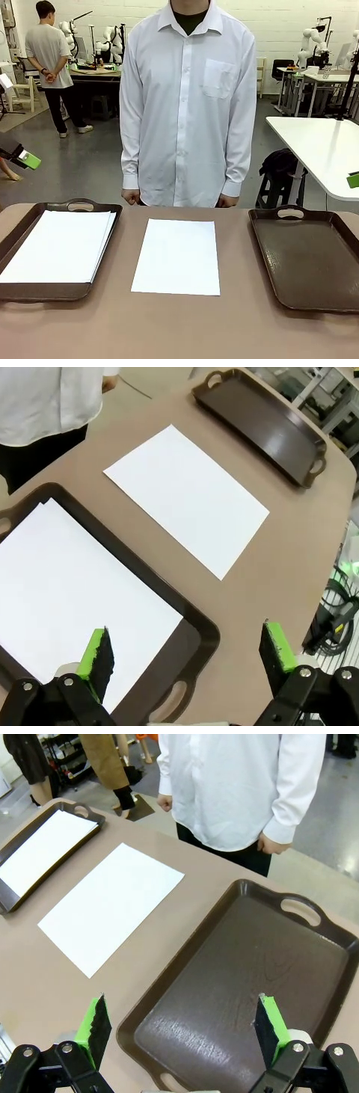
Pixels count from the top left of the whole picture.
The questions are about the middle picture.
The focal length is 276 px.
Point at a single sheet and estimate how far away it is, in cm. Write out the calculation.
Pixel: (187, 501)
Endpoints: (137, 447), (245, 546)
Size in pixels = sqrt((245 - 137)^2 + (546 - 447)^2) = 147 px
Physical size: about 29.6 cm
Depth = focal length * physical size / size in pixels = 276 * 29.6 / 147 = 55.6 cm
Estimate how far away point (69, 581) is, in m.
0.405
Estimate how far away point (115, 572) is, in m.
0.433
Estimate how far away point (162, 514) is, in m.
0.497
